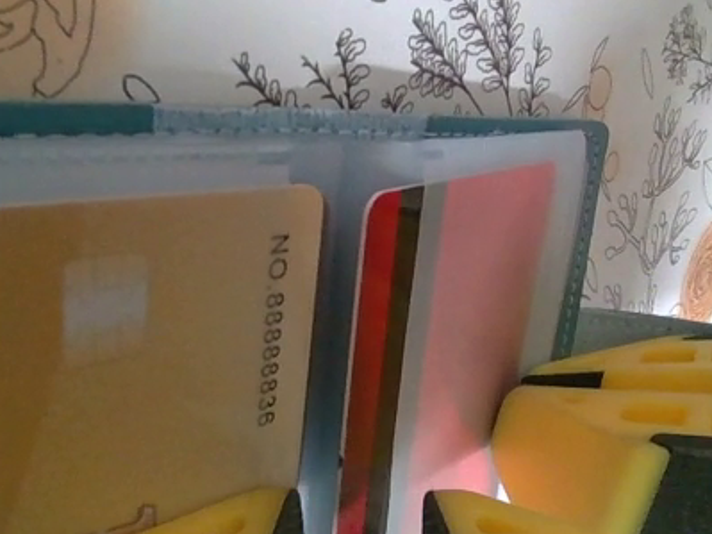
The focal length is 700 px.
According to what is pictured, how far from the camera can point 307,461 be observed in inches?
3.75

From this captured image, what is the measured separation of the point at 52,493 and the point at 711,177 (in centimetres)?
19.7

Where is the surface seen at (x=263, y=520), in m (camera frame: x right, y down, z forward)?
(-0.011, 0.029, 0.079)

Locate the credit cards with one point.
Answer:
(41,372)

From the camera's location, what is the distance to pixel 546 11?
0.408ft

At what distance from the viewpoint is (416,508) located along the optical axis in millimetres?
113

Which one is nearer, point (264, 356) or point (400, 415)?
point (264, 356)

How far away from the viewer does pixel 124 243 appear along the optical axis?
0.066 metres

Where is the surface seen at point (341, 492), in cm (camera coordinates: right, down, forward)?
(-0.2, 3.2, 9.9)

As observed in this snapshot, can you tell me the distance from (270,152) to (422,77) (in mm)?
38

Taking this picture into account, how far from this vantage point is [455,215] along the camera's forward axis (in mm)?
101

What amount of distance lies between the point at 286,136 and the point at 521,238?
0.173ft

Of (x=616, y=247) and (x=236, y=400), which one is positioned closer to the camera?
(x=236, y=400)

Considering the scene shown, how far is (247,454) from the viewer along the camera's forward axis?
0.280 ft

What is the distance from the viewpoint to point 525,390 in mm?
126

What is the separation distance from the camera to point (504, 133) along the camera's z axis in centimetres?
12.1

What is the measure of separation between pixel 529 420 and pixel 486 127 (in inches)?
2.01
